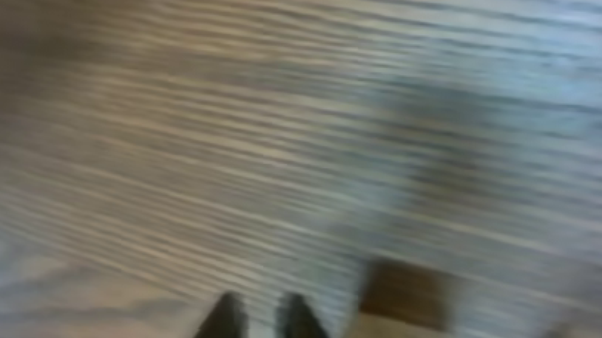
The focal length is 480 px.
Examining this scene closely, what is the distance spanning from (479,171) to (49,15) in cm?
17.6

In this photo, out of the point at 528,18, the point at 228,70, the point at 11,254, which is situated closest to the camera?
the point at 528,18

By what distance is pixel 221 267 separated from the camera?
17.4 centimetres

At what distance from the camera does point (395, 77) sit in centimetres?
15.4

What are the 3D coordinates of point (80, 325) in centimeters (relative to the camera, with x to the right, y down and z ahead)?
(-9.0, 6.4, 19.2)

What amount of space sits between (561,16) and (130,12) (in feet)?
0.48

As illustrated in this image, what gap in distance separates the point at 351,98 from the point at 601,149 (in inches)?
2.82

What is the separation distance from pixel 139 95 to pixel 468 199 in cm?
12.2

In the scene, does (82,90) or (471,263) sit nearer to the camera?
(471,263)

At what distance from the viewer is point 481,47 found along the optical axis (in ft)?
0.48

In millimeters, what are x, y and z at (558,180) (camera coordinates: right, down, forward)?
(73, 3, 144)

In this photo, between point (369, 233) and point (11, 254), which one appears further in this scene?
point (11, 254)

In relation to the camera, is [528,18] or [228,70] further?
[228,70]

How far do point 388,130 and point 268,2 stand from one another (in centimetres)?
6.0

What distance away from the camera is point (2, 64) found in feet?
0.65

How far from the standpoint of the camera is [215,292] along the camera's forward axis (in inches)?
6.89

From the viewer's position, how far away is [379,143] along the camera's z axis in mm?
156

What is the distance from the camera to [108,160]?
0.604 ft

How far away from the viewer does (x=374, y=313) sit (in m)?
0.16

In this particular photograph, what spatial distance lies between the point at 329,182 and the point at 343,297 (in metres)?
0.04

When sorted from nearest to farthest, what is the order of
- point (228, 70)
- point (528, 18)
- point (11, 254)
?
point (528, 18) < point (228, 70) < point (11, 254)

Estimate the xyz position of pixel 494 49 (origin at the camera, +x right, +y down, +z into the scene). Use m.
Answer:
(0.057, -0.036, 0.146)

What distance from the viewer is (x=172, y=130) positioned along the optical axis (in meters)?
0.18
